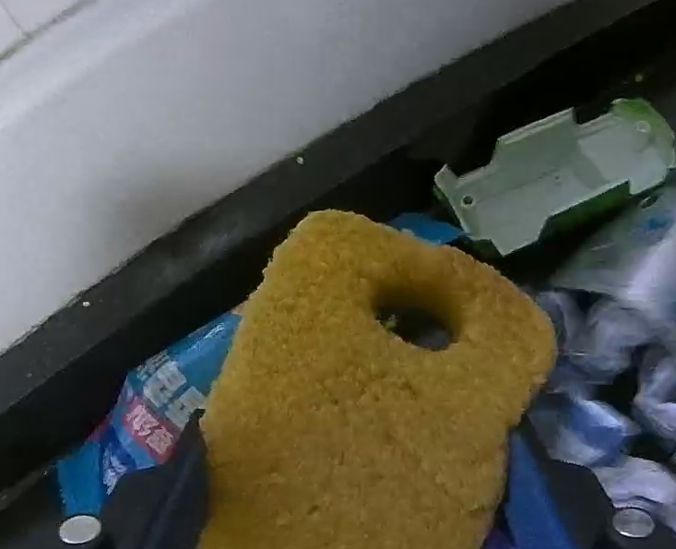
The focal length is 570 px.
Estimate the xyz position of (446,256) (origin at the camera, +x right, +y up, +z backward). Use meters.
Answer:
(0.022, 0.004, -0.114)

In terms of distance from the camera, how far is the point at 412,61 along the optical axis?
157mm

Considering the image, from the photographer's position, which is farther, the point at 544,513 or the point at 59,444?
the point at 59,444

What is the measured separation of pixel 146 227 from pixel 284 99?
50 mm

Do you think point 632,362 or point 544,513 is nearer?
point 544,513

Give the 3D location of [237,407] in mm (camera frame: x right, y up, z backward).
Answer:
(-19, -25, -105)

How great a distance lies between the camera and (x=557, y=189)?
0.161 m

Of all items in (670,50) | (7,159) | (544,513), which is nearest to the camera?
(544,513)

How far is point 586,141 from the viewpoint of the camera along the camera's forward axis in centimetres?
16.5

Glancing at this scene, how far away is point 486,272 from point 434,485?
44mm

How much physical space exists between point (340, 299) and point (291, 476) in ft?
0.115

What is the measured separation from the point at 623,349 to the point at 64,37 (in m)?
0.154

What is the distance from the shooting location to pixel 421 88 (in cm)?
16.3

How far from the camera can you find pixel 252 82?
132 millimetres

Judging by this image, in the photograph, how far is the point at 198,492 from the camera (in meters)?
0.097

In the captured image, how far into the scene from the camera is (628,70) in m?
0.196

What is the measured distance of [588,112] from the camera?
0.192 meters
